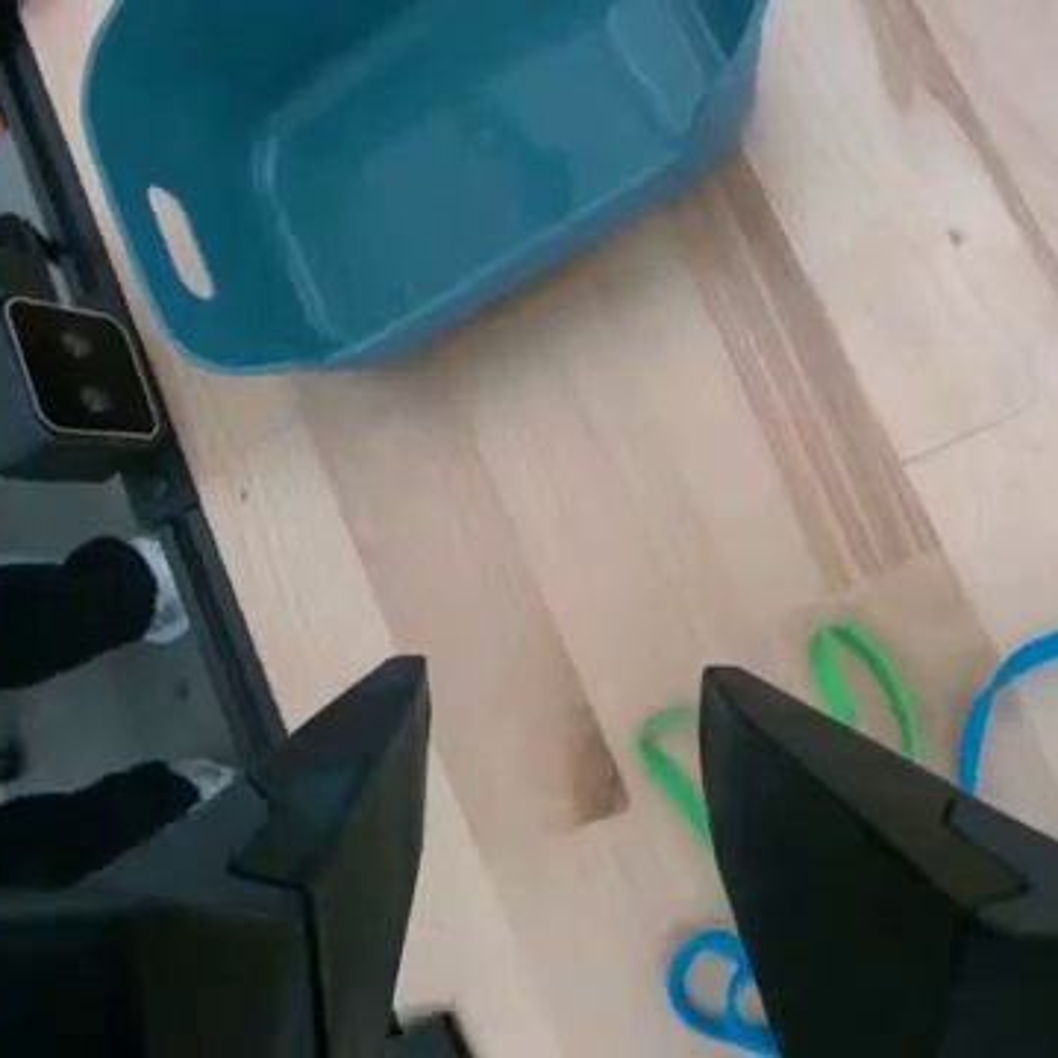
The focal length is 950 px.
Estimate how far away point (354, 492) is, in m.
0.276
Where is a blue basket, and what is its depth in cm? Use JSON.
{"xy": [383, 151], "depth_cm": 26.8}
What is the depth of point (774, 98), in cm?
23.0
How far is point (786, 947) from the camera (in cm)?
8.3
